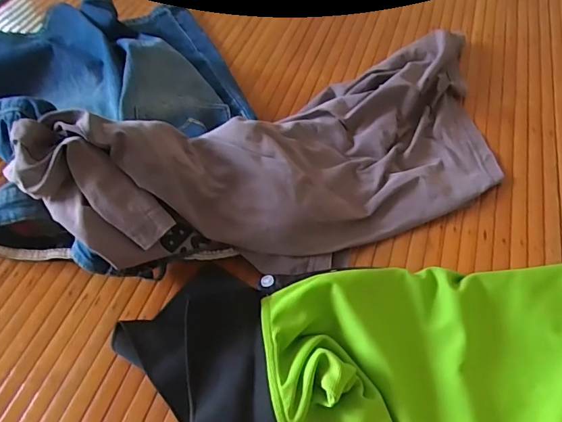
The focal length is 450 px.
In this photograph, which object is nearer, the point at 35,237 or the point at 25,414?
the point at 25,414

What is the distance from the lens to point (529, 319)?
396 millimetres

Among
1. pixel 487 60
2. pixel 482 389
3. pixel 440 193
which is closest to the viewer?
pixel 482 389

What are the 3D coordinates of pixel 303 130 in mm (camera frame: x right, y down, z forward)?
(26, -92, 513)

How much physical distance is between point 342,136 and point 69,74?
0.368 metres

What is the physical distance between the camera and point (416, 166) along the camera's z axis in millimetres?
513

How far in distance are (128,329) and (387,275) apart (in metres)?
0.228

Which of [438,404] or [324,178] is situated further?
[324,178]

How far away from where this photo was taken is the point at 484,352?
1.233 ft

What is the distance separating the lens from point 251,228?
0.425 metres

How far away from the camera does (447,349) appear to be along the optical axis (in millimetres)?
377

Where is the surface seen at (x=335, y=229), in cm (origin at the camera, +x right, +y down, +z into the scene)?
(5.5, 1.9, 44.7)

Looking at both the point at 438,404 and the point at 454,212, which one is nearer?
the point at 438,404

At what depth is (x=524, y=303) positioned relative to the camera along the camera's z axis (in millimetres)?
404

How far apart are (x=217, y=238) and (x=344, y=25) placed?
0.452 m

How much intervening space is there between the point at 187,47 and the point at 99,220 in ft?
1.213

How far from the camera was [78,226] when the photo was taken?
38.5 cm

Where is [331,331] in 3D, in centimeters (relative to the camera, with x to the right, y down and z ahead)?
(4.4, 10.4, 38.6)

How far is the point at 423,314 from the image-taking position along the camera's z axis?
1.302 ft

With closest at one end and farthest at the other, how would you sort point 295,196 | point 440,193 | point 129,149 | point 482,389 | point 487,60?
point 482,389 → point 129,149 → point 295,196 → point 440,193 → point 487,60

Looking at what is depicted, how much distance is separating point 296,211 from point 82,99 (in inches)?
13.29

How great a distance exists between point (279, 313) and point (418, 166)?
0.822 ft

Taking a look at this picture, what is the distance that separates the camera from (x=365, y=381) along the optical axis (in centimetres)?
36.4
